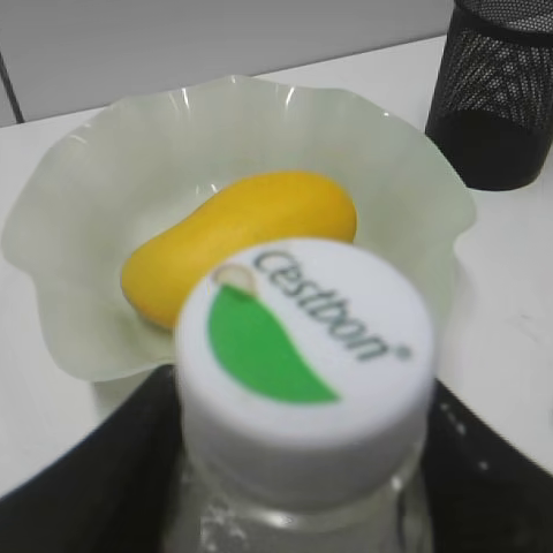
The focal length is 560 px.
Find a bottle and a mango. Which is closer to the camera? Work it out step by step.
Bottle: pixel (305, 345), depth ≈ 7.5 cm
Mango: pixel (285, 204), depth ≈ 26.2 cm
Depths: 7.5 < 26.2
Closer to the camera: bottle
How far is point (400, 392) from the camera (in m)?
0.07
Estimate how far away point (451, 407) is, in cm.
9.8
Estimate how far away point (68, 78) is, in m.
0.40
